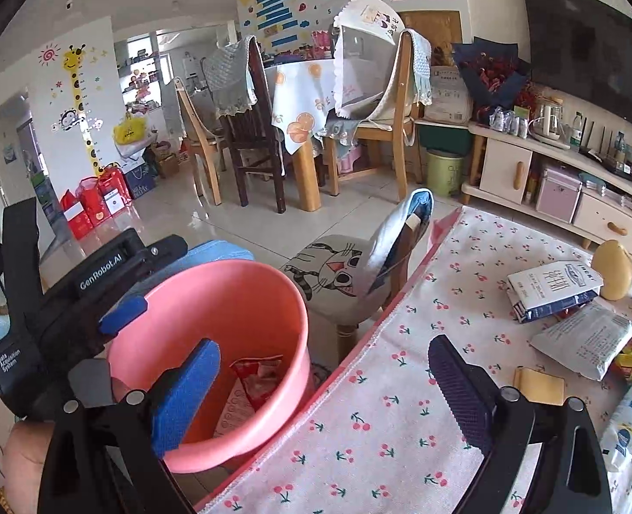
For this image, determine the depth of the pink bucket near (220,308). Answer 'not visible' if you can't see it.
0.312 meters
